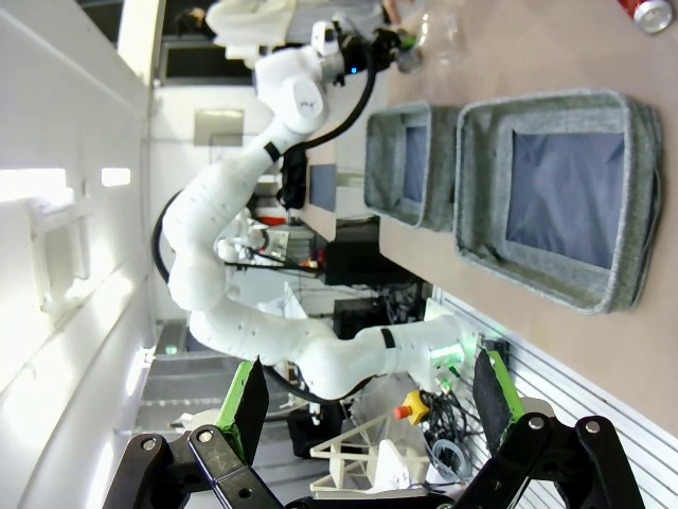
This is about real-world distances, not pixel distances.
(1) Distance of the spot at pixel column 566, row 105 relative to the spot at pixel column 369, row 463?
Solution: 94 in
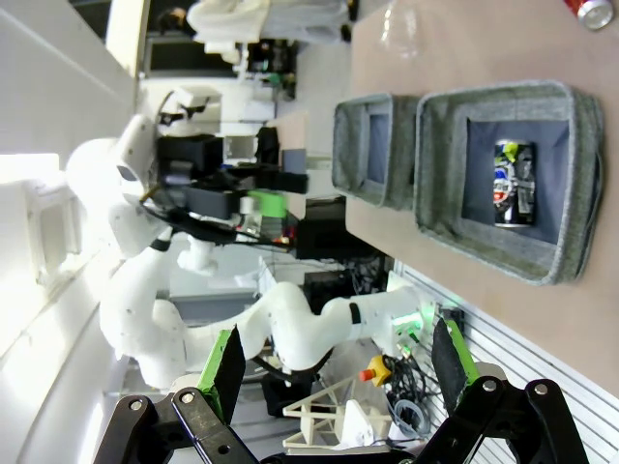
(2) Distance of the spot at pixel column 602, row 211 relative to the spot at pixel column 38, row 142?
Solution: 121 in
